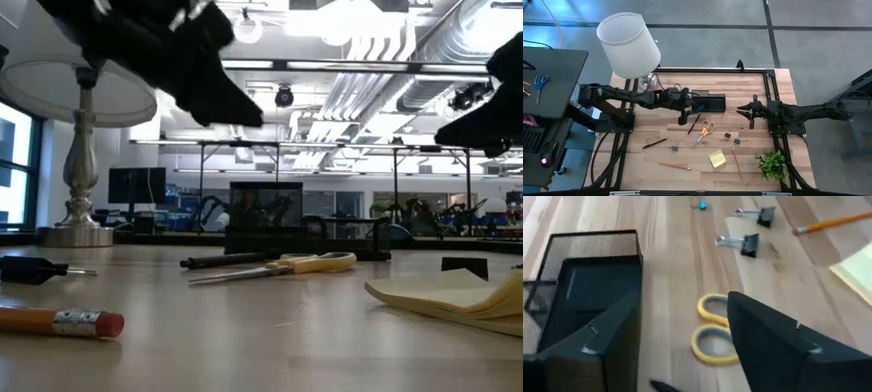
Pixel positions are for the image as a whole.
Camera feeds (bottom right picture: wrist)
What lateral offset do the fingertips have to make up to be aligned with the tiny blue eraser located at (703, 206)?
5 centimetres right.
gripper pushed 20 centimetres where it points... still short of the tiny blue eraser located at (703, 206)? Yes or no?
Yes.
